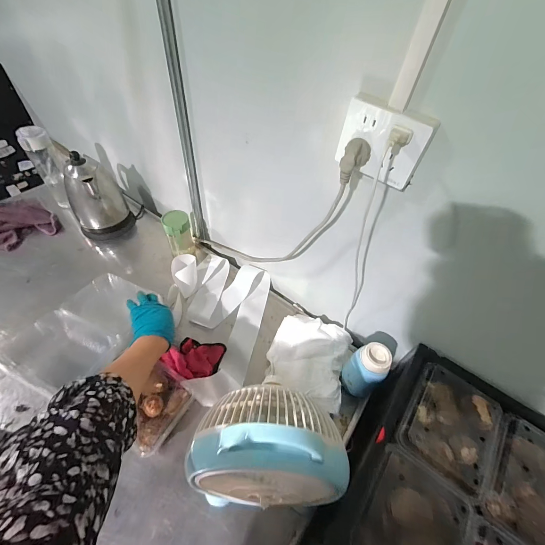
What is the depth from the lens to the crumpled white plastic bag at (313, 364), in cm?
63.1
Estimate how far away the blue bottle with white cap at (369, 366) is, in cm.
56.2
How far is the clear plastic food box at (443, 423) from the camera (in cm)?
46.6
